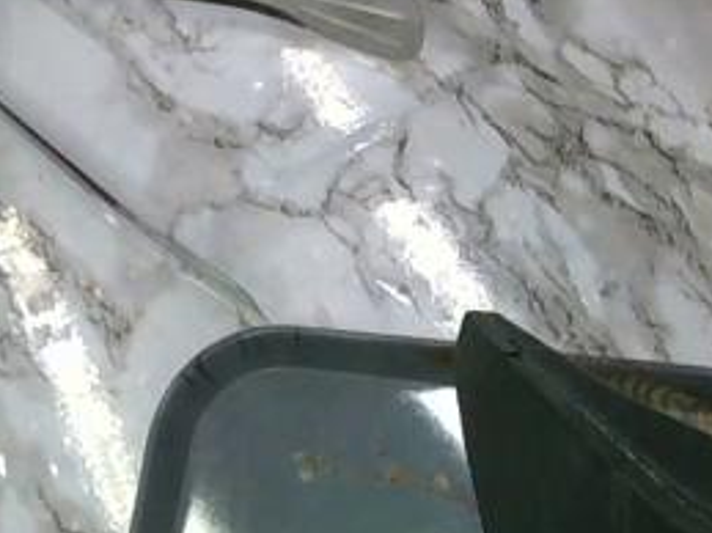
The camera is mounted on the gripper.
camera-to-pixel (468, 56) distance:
0.422 m
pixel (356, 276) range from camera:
0.401 m
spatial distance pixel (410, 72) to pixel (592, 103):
0.069 m
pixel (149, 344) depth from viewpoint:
0.405 m
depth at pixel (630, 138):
0.403 m
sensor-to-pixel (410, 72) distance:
0.424 m
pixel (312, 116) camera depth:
0.423 m
